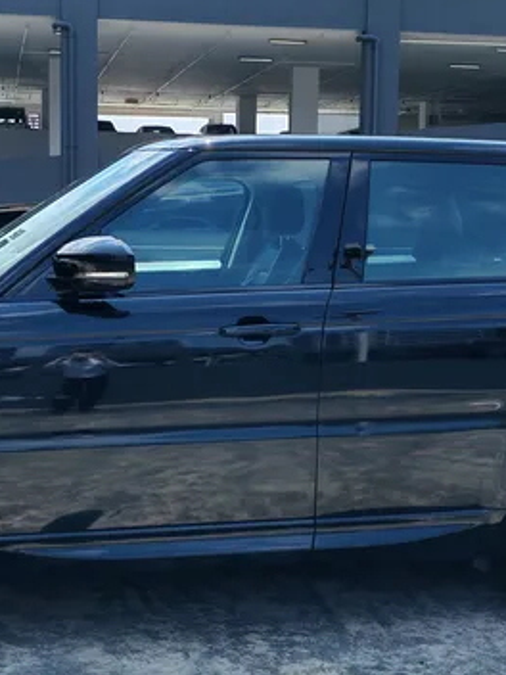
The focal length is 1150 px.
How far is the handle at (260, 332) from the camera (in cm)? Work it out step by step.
Edges: (219, 331), (299, 331)
Real size ≈ 25.8 cm
Apparent size = 299 − 219 = 80 px
Distance from the camera = focal length × real size / apparent size = 1150 × 25.8 / 80 = 370.9 cm
